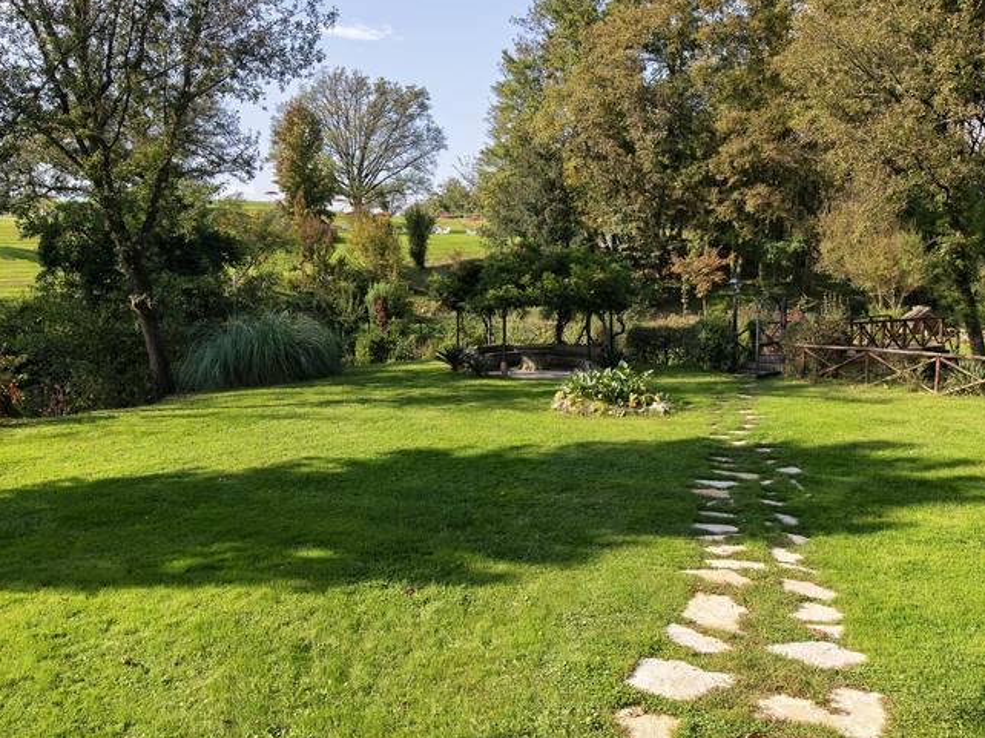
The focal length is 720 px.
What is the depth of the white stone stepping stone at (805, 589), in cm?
405.5
